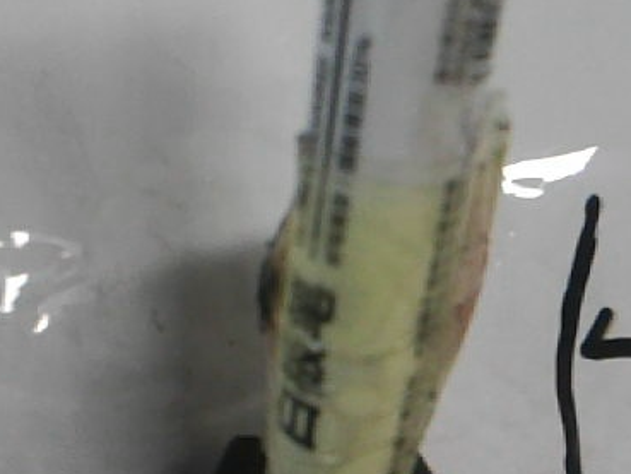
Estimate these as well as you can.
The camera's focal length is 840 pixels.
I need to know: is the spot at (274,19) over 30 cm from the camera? No.
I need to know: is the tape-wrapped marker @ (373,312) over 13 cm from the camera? No.
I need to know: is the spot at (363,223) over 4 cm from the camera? Yes.
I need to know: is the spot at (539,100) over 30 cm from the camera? No.
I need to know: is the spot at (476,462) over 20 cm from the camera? No.
